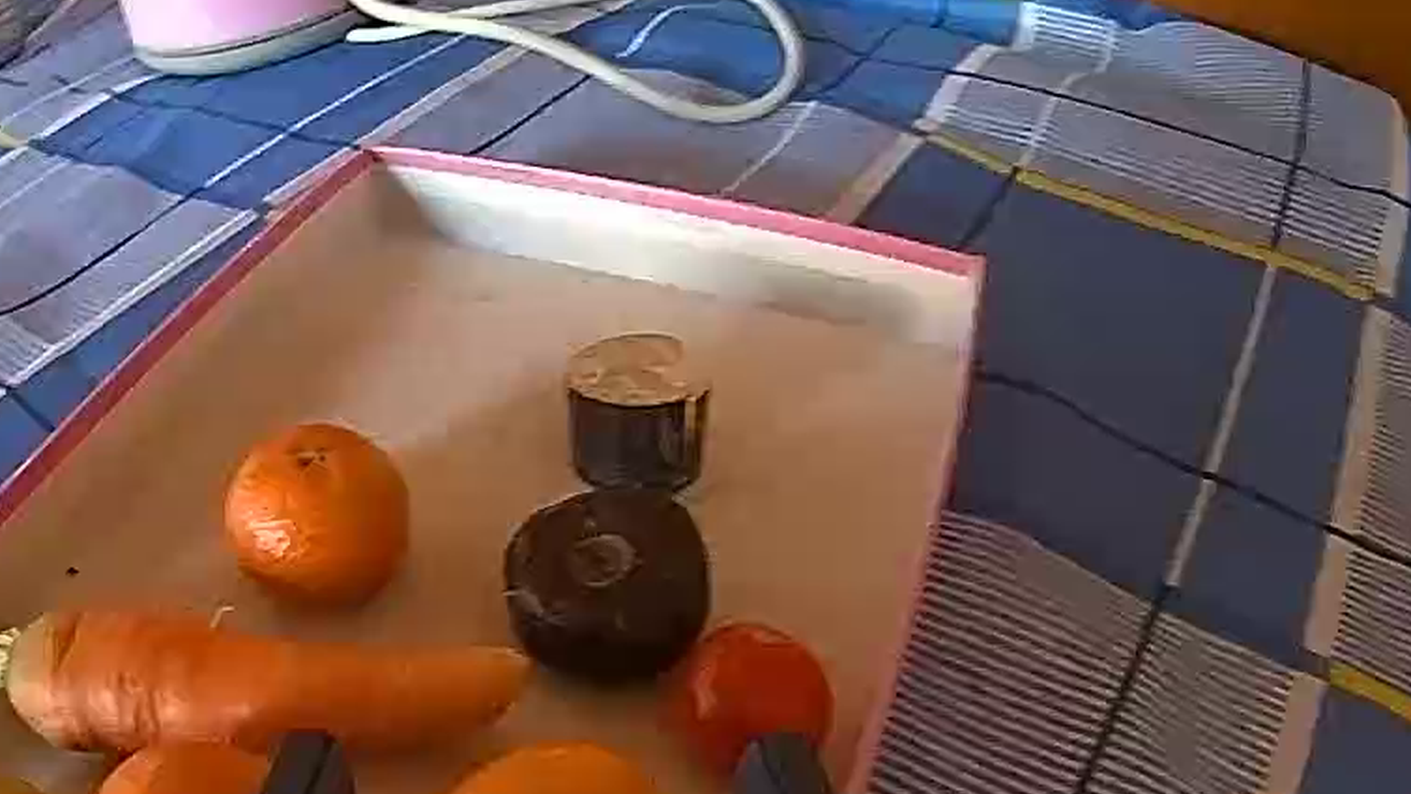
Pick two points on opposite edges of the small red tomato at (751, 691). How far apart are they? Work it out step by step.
Physical span ≈ 2.7 cm
Edge pixels: (682, 717), (824, 665)
Apparent span = √((824 − 682)² + (717 − 665)²) = 151 px
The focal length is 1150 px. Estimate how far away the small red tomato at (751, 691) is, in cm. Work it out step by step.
Distance = focal length × physical span / apparent span = 1150 × 2.7 / 151 = 20.6 cm
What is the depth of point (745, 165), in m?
0.374
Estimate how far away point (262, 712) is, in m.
0.203
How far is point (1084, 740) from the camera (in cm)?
20.8
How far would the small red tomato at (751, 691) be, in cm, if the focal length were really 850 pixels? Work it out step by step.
Distance = focal length × physical span / apparent span = 850 × 2.7 / 151 = 15.2 cm
